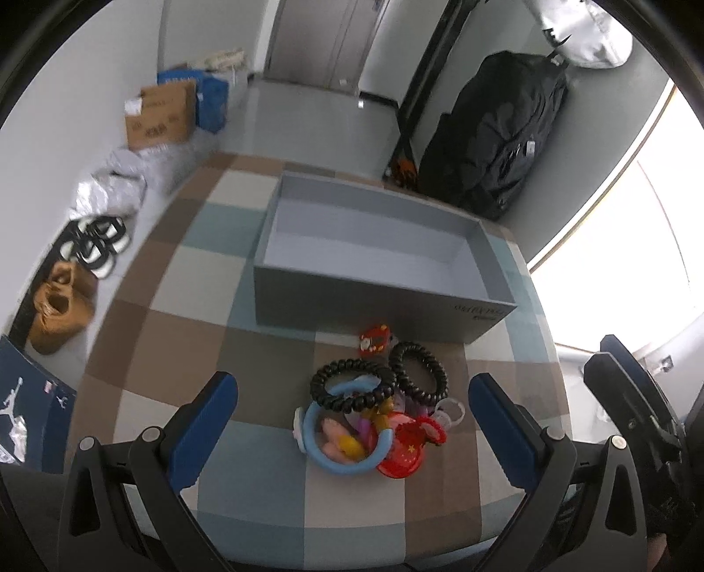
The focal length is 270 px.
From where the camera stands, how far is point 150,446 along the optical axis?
53mm

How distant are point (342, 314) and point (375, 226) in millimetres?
98

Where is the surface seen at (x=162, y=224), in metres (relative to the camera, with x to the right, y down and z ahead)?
(-0.174, -0.070, 0.199)

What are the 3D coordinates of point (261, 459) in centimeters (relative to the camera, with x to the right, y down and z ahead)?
(-5.2, 9.3, 13.3)

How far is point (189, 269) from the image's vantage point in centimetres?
18.6

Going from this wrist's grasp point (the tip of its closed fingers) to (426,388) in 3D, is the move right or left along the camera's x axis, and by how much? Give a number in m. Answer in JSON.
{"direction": "right", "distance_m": 0.056}

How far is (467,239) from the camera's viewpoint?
24.1 cm

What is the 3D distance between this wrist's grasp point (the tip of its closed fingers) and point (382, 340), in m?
0.052

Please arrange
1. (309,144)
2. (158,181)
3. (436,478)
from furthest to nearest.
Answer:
(309,144) > (158,181) > (436,478)

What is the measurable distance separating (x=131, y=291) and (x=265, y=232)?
124 mm

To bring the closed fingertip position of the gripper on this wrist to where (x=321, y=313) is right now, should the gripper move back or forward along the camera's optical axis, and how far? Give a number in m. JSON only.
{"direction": "forward", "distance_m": 0.040}

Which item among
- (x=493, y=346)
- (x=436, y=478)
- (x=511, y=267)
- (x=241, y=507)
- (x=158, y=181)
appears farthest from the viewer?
(x=158, y=181)

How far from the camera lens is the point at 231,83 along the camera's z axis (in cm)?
91.4

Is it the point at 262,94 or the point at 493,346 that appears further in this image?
the point at 262,94

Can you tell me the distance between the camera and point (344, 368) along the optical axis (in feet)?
0.577

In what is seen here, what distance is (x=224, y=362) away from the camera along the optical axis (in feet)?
0.522

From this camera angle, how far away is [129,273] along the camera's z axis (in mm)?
165

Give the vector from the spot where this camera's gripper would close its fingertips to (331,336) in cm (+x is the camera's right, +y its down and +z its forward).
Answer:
(-1.4, -0.9, 6.2)

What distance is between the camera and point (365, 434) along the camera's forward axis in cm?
14.2

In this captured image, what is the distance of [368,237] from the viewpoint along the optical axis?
9.47 inches

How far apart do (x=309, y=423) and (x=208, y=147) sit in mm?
1133

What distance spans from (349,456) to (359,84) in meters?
2.550

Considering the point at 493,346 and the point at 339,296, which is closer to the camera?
the point at 339,296

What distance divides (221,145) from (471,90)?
1.066 meters

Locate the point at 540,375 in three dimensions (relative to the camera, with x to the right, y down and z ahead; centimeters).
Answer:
(19.7, 7.8, 22.4)

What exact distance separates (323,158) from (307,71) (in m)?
1.432

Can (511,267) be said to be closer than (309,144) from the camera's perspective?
Yes
